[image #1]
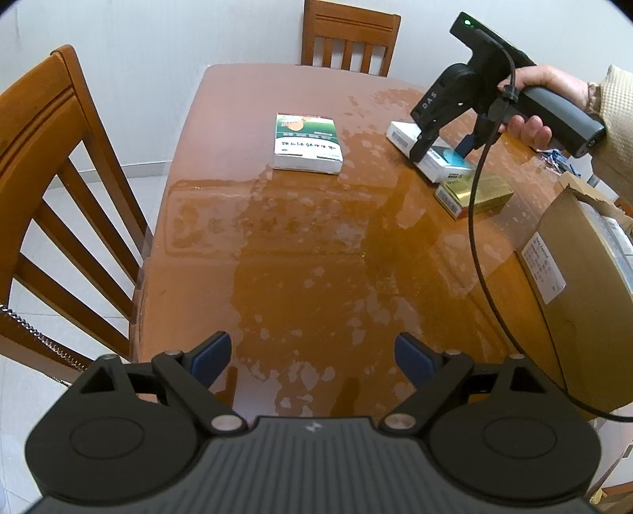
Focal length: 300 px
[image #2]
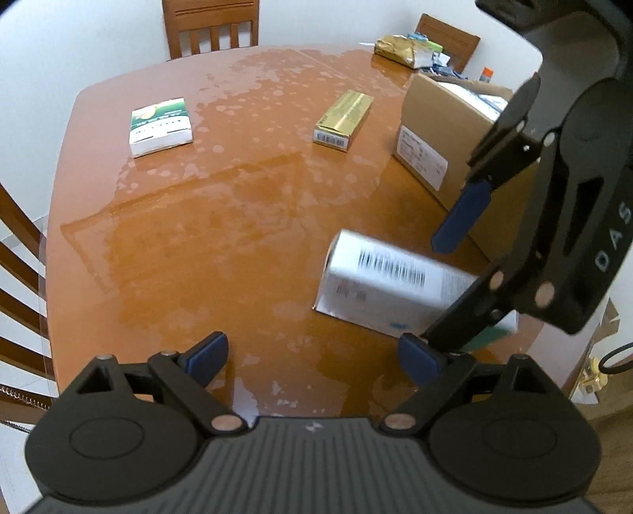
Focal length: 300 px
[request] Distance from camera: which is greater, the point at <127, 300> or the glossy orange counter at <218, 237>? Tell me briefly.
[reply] My answer is the glossy orange counter at <218, 237>.
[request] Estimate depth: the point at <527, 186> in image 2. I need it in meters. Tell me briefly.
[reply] Roughly 0.17 m.
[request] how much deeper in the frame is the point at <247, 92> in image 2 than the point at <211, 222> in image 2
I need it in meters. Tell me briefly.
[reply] About 0.14 m.
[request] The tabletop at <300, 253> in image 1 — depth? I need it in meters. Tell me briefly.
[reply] Close to 0.22 m.
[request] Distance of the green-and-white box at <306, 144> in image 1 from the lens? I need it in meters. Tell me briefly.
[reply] The green-and-white box at <306, 144> in image 1 sits about 0.28 m away.
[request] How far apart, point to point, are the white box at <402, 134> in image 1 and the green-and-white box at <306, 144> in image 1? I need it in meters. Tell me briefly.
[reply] About 0.12 m, straight-line.
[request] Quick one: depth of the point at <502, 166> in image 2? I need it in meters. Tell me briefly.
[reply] The camera is 0.13 m from the point at <502, 166> in image 2.
